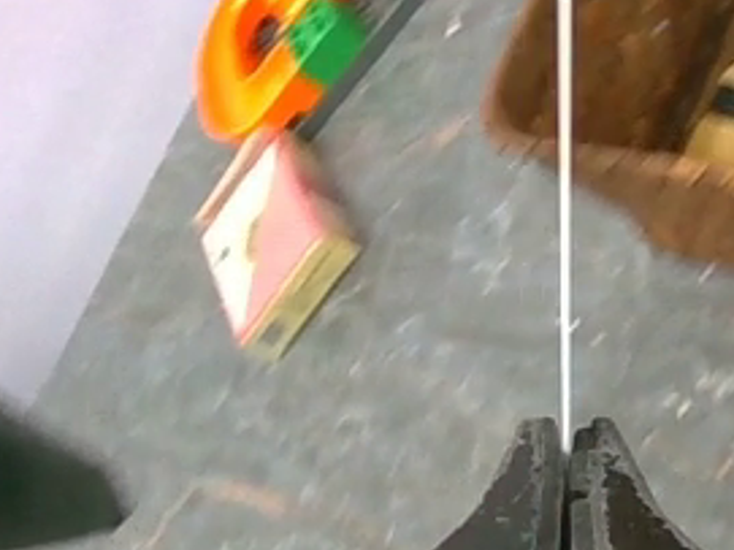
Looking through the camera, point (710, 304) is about 34 cm away.
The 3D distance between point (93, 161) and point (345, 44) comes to 29 cm.
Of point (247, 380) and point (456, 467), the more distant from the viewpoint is point (247, 380).
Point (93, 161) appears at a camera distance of 79 cm.
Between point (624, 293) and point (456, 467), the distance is 9 cm.
